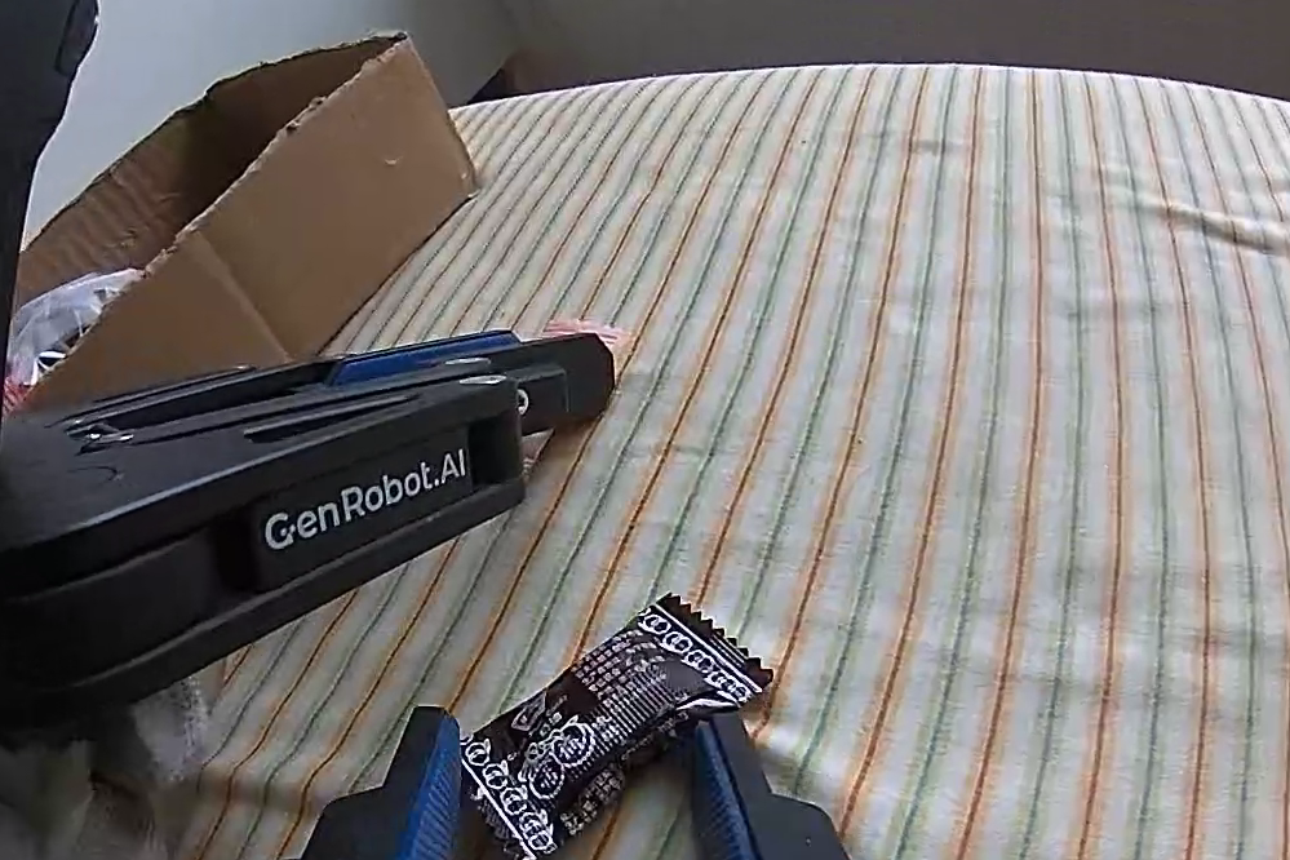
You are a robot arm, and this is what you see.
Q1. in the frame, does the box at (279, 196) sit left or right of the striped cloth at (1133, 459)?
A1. left

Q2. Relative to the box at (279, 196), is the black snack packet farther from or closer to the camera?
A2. closer

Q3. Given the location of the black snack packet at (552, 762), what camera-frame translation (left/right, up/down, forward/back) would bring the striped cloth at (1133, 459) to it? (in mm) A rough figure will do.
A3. left by 112 mm, down by 51 mm and back by 3 mm

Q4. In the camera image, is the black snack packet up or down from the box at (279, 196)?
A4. down

